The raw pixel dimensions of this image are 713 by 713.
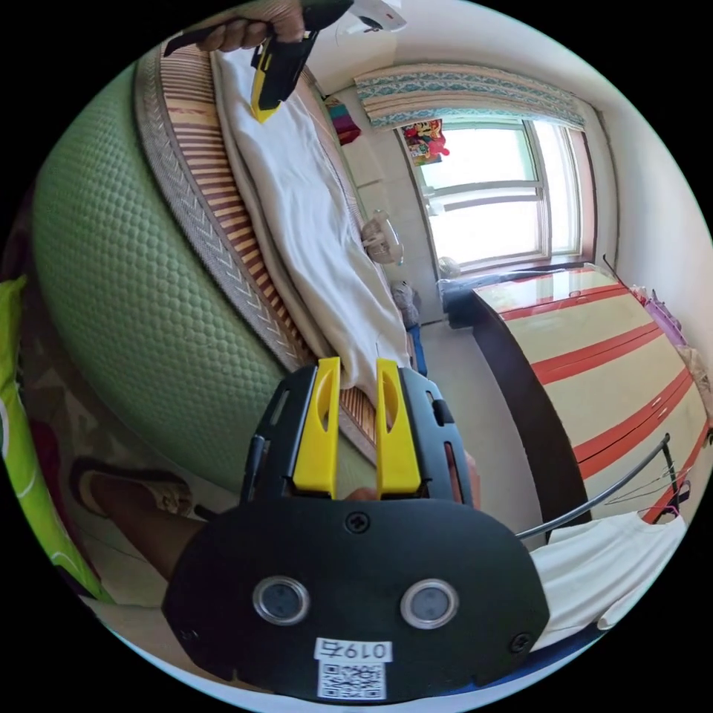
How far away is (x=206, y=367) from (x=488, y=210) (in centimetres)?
287.8

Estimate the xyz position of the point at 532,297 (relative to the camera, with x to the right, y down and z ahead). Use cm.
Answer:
(145.2, -55.0, 136.1)

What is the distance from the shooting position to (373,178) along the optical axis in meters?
1.452

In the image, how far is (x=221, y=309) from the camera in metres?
0.137

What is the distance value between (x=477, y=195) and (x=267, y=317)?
272.0 cm

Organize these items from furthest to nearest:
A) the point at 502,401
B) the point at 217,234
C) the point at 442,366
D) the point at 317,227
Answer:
1. the point at 442,366
2. the point at 502,401
3. the point at 317,227
4. the point at 217,234

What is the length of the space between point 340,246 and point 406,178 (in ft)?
5.999

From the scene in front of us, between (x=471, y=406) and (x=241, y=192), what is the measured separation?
72.58 inches

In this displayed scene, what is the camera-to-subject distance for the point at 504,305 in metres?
1.389

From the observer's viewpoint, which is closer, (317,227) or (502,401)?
(317,227)

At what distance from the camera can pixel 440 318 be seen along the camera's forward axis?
8.023 ft

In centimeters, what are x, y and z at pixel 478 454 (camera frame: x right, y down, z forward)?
(84.9, 66.2, 127.5)

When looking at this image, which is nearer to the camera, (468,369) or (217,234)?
(217,234)

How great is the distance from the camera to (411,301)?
79.29 inches

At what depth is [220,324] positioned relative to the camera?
13.7cm

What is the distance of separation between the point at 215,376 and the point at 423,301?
2.414 meters

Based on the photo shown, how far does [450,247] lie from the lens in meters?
2.125

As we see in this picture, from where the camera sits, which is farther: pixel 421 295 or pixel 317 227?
pixel 421 295

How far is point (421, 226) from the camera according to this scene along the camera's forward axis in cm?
176.1

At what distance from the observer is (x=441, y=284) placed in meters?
1.859

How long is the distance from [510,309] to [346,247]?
1489 mm

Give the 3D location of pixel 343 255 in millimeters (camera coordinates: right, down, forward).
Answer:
(-38, -241, 432)

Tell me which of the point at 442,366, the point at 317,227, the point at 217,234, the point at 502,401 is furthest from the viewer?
the point at 442,366
